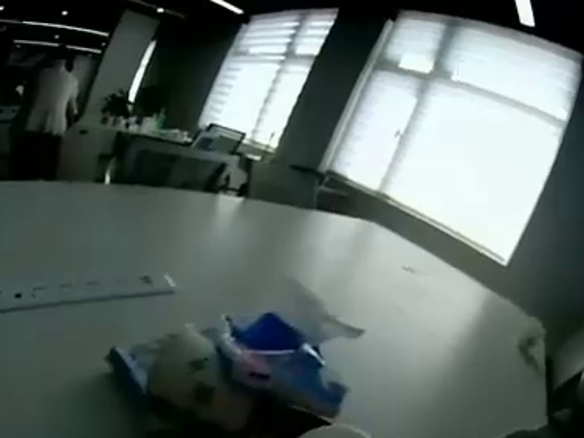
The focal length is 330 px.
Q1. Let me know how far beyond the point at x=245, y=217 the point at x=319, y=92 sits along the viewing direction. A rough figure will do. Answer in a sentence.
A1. The front-to-back separation from the point at x=245, y=217 back to the point at x=319, y=92 is 2.2m.

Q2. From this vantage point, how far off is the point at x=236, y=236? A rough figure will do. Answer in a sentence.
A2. Relative to the camera, the point at x=236, y=236 sits at a depth of 0.7m.

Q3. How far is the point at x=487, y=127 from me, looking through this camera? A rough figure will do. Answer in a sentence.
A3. From the viewpoint of this photo, the point at x=487, y=127 is 2.0m away.

